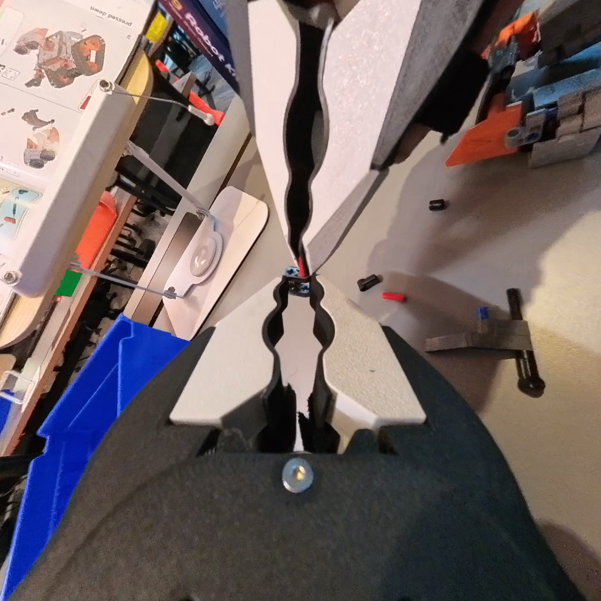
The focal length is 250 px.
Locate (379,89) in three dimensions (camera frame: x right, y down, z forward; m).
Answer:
(0.023, -0.062, 0.074)

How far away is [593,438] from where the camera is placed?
111 mm

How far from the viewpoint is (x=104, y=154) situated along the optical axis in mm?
243

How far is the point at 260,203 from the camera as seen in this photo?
337 millimetres

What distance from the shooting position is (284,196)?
0.114 meters

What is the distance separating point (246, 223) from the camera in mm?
343

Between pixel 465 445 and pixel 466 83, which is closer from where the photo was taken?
pixel 465 445

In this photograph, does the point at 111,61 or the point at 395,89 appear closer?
the point at 395,89

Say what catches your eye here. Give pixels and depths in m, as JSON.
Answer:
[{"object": "loose red pin", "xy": [392, 296], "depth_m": 0.183}, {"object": "black axle", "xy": [515, 305], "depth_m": 0.138}, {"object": "instruction booklet", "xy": [48, 97], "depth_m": 0.236}]

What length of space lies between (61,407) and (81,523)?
1.140ft

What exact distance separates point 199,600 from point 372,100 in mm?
117

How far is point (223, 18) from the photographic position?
264 mm

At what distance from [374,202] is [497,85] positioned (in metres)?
0.100

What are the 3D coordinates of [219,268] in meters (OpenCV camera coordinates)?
(-0.113, -0.045, 0.352)

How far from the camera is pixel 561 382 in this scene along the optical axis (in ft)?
0.402

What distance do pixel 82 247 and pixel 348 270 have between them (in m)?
1.680

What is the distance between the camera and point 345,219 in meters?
0.105

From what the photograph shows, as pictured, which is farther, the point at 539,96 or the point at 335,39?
the point at 539,96
